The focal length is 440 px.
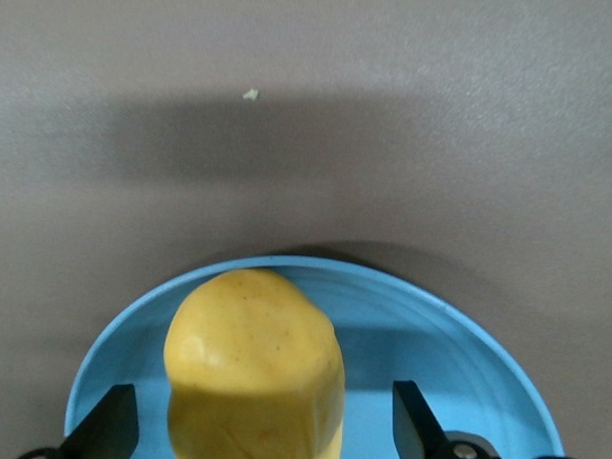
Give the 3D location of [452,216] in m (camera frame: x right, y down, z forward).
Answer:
(0.053, -0.005, 0.160)

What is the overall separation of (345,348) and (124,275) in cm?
9.8

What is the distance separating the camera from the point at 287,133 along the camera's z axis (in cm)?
16.1

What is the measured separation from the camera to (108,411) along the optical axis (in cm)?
12.7

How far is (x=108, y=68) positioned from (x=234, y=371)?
123 mm

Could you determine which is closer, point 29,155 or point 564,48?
point 564,48

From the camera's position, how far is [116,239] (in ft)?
0.591

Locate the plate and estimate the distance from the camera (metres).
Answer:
[461,357], 0.162 metres

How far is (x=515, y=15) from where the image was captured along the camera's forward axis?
143mm

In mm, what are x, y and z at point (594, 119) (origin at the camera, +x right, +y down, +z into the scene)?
(96, -37, 147)

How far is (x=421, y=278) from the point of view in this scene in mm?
166

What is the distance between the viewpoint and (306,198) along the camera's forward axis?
165mm

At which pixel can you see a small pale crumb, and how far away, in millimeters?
(251, 95), 159 millimeters

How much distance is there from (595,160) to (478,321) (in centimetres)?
6.9

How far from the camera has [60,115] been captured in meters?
0.171

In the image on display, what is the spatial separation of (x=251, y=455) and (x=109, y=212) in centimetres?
11.1

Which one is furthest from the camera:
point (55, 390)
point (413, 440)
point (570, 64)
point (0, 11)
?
point (55, 390)

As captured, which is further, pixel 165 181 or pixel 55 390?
pixel 55 390

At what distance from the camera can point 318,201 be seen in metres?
0.165

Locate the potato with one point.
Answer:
(255, 378)
